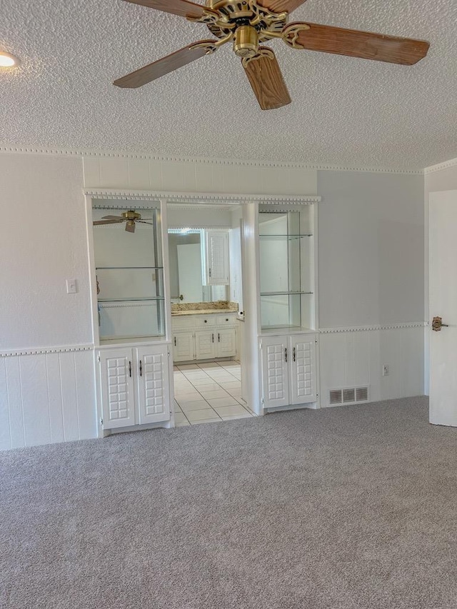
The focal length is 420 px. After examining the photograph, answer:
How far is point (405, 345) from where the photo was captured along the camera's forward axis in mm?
4500

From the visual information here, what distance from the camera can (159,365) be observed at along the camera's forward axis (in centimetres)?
376

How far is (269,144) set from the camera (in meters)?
3.43

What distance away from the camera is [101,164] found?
3.50 m

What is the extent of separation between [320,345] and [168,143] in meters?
2.38

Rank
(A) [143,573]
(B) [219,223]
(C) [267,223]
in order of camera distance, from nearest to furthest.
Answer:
1. (A) [143,573]
2. (C) [267,223]
3. (B) [219,223]

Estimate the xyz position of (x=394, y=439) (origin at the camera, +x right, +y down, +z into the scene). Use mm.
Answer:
(1359, 1104, 3398)

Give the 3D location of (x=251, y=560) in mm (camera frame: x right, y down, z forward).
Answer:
(113, 1244, 2021)

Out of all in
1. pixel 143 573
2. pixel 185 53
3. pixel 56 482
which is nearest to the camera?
pixel 185 53

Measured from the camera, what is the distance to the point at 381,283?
4.39 meters

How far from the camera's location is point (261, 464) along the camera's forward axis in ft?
9.95

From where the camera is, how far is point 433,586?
1.82m

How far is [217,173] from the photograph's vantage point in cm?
383

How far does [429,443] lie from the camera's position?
10.9 feet

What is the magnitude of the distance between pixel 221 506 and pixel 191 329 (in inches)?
162

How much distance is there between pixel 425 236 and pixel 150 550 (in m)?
4.01

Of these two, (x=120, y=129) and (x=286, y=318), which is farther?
(x=286, y=318)

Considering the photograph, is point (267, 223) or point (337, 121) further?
point (267, 223)

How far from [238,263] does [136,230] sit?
273 centimetres

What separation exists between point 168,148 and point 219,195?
0.62 m

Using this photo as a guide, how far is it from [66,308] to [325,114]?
2.52 m

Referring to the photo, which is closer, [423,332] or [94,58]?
[94,58]

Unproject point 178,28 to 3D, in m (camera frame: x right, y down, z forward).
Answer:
(-0.21, -1.18, 1.77)
